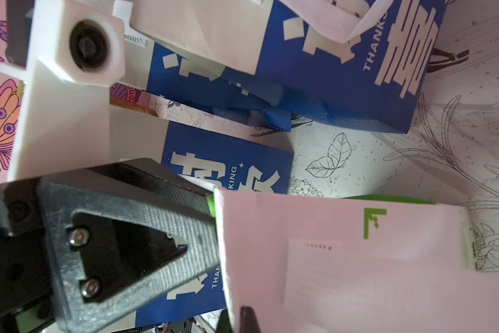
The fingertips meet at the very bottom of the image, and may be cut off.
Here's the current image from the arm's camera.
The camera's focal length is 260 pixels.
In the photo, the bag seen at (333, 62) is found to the right of the gripper.
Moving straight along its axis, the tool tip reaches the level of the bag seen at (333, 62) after 14 cm.
